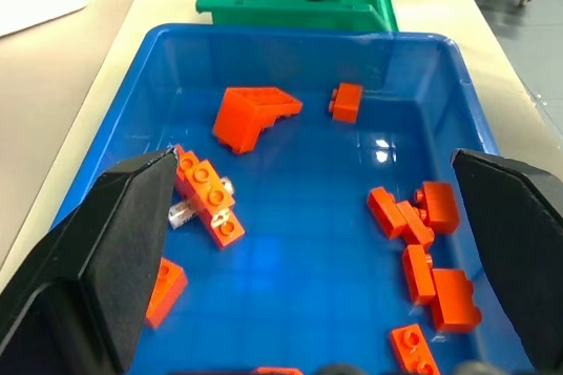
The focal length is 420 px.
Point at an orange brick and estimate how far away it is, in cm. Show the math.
Pixel: (407, 340)
Endpoints: (399, 362), (428, 349)
Size in pixels = √((428 − 399)² + (362 − 349)²) = 32 px
Physical size ≈ 1.6 cm
Depth = focal length × physical size ÷ size in pixels = 420 × 1.6 ÷ 32 = 21.0 cm
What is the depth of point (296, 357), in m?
0.211
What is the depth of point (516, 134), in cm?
32.1
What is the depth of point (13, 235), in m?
0.259
